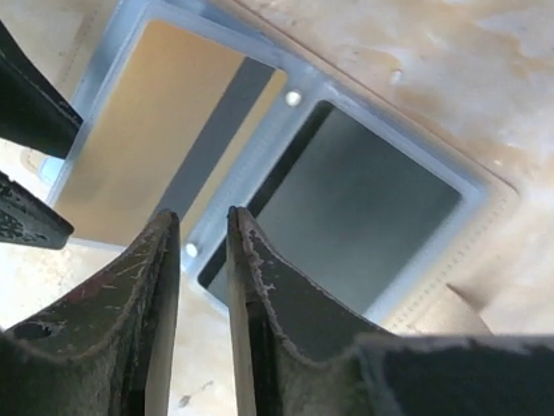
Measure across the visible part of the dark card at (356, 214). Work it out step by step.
Actual span ≈ 5.7 cm
Edge pixels: (280, 159), (412, 255)
Span in the image = √((412 - 280)² + (255 - 159)²) = 163 px
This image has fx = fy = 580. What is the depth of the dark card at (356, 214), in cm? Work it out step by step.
Depth = focal length × actual span / span in the image = 580 × 5.7 / 163 = 20.3 cm
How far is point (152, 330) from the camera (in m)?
0.08
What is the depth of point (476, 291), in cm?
19.8
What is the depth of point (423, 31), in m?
0.18
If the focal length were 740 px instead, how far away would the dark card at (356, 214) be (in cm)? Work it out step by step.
Depth = focal length × actual span / span in the image = 740 × 5.7 / 163 = 25.9 cm
